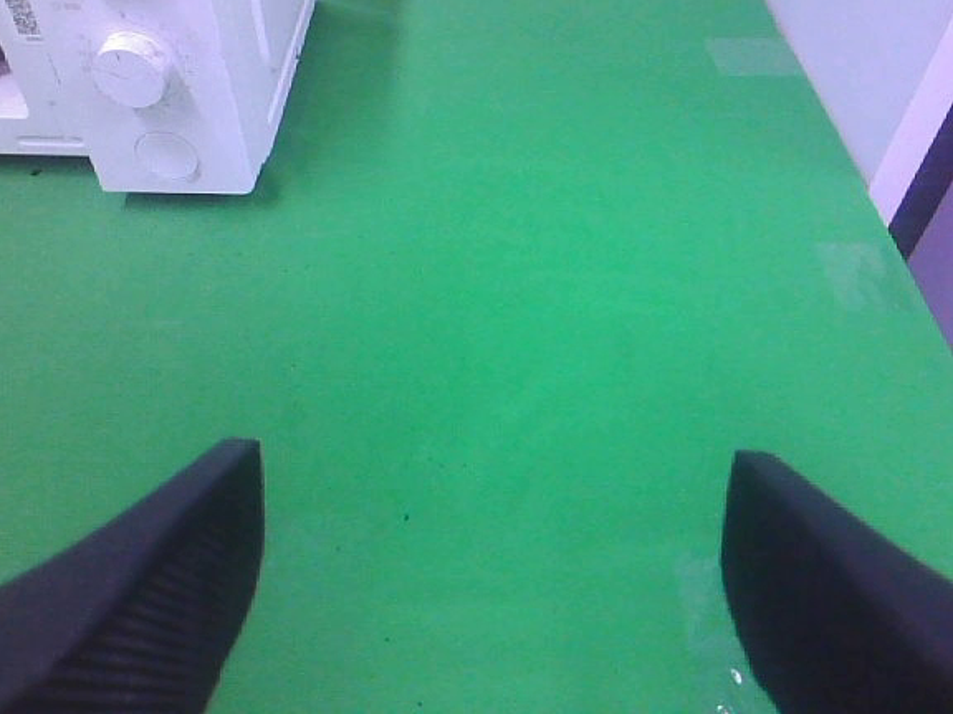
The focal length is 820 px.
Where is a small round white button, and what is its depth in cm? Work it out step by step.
Position in the image: (133, 65)
Endpoints: (116, 101), (148, 38)
Size in pixels = sqrt((148 - 116)^2 + (101 - 38)^2) = 71 px
Real size: about 3.9 cm
Distance = focal length * real size / size in pixels = 820 * 3.9 / 71 = 45.0 cm
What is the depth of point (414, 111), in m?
0.606
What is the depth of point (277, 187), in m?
0.544
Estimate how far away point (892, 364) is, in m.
0.466
